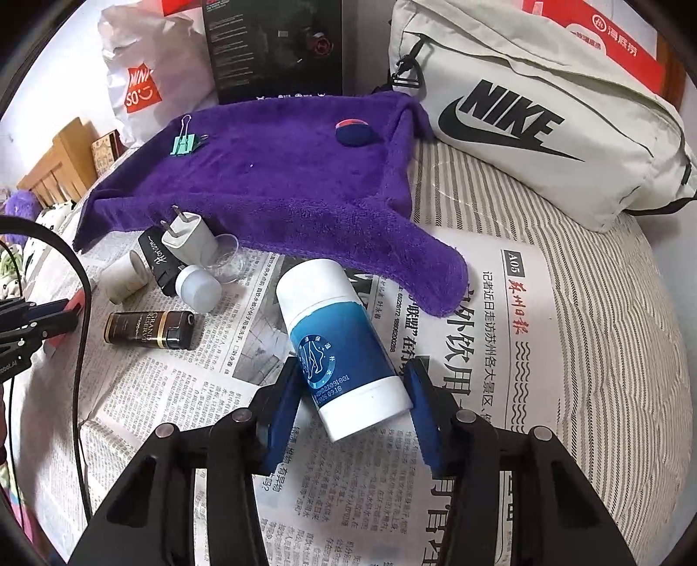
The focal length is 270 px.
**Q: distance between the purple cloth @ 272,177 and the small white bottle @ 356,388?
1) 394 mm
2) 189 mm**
2)

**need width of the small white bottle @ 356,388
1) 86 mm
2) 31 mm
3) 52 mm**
2)

